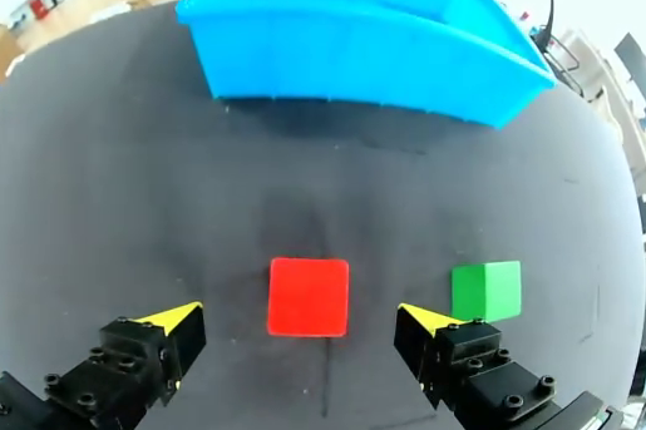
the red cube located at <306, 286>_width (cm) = 2.9
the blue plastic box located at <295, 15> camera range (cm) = 9.3
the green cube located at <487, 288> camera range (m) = 0.099
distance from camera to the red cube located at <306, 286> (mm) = 95
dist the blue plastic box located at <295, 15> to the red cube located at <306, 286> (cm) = 11.4
